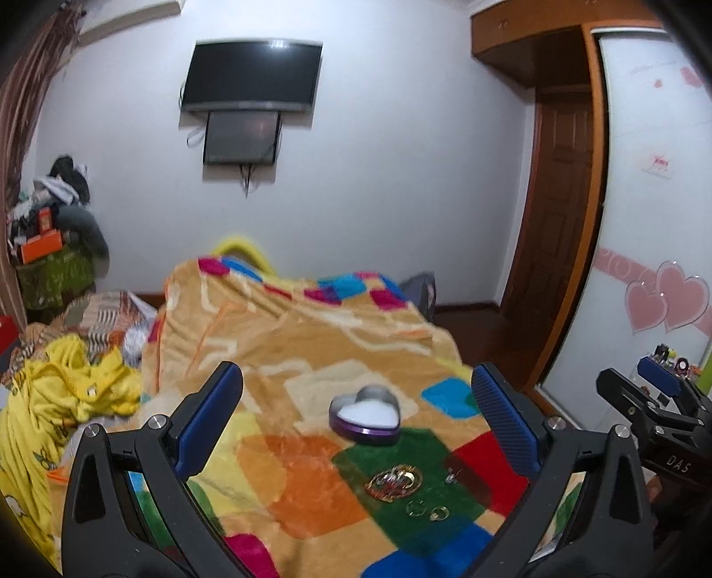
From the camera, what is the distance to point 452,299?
2082mm

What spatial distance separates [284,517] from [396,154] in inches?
66.92

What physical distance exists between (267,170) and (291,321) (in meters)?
1.101

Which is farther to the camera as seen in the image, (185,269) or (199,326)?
(185,269)

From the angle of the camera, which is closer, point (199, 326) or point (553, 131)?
point (199, 326)

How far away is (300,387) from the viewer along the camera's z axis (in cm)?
41.4

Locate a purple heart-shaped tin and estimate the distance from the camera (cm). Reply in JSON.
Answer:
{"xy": [365, 414], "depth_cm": 35.0}

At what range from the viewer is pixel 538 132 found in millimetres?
1569

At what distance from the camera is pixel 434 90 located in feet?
4.568

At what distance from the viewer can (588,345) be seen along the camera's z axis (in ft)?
2.857

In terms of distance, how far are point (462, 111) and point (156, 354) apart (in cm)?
206.9

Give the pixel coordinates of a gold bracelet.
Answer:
(394, 479)

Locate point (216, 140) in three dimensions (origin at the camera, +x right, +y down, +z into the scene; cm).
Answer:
(-71.4, -74.8, 111.8)

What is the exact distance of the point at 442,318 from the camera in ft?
6.714

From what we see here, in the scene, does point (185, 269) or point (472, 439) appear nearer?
point (472, 439)

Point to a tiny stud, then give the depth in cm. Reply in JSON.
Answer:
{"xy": [451, 478], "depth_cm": 26.0}

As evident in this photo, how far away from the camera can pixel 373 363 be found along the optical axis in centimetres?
49.8

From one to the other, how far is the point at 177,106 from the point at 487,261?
2.433 metres

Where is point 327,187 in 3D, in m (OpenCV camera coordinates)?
(-0.165, -0.559, 1.474)

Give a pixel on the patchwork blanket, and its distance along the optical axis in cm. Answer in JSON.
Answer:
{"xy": [312, 347], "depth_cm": 49.4}

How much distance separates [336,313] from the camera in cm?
83.9
